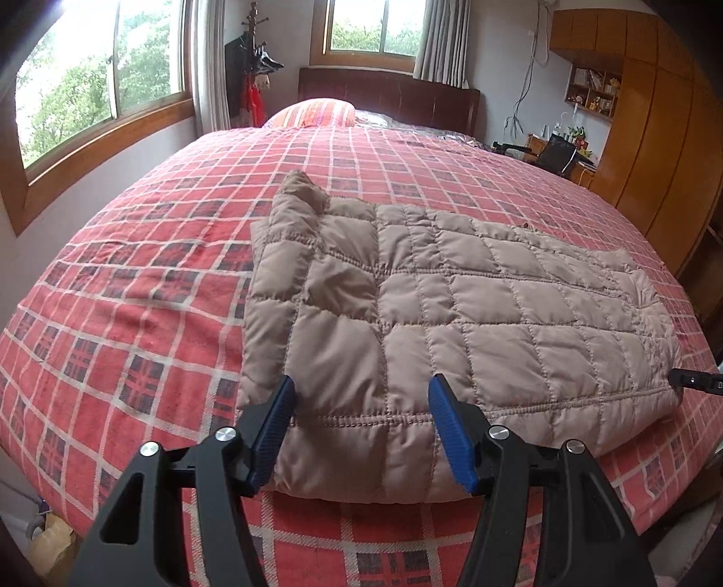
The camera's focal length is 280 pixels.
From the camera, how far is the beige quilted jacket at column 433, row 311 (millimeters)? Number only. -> 162
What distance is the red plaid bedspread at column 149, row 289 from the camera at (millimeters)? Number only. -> 210
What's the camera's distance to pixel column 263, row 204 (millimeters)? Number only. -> 319
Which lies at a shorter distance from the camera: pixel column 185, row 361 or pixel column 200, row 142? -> pixel column 185, row 361
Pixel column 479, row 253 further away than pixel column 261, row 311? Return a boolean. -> true
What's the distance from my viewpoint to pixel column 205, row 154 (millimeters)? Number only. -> 486
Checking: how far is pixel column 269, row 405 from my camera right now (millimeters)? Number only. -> 89
